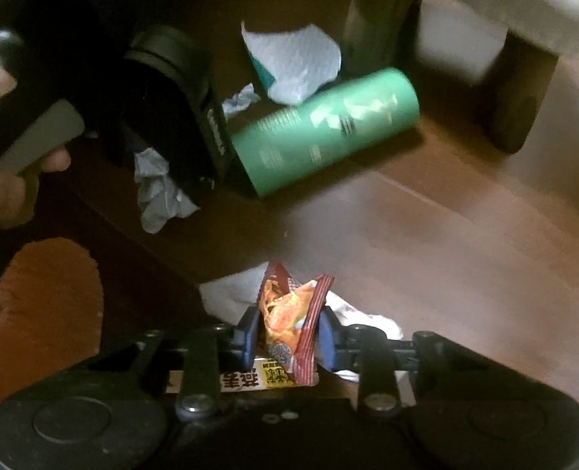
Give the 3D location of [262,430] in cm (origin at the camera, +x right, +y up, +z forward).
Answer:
(-0.5, -3.6, 4.9)

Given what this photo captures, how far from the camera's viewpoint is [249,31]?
12.03 inches

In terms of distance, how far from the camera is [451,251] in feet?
0.72

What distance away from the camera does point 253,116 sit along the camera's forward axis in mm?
275

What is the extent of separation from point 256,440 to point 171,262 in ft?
0.74

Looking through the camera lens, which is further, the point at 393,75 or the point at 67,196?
the point at 67,196

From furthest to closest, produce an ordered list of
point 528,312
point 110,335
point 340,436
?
point 110,335, point 528,312, point 340,436

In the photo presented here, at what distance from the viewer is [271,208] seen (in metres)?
0.25

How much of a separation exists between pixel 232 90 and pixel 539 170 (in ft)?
1.04

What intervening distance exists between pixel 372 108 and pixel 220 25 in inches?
9.43

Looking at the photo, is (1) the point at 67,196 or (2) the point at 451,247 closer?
(2) the point at 451,247

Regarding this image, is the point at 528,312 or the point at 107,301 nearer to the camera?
the point at 528,312

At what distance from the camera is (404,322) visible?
21.3 cm

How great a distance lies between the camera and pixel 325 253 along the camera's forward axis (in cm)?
23.5

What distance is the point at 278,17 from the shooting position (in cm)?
30.6

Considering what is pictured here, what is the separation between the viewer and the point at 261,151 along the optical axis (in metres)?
0.22

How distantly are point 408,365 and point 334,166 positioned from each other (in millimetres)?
196

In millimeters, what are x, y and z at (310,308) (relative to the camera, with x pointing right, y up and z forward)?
(9, -30, 124)

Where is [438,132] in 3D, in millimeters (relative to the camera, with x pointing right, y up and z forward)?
(135, 94, 247)

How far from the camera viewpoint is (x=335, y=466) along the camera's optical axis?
0.130 feet

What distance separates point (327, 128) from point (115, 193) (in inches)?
8.43

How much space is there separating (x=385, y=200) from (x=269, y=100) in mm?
145

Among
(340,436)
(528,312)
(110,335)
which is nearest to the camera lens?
(340,436)
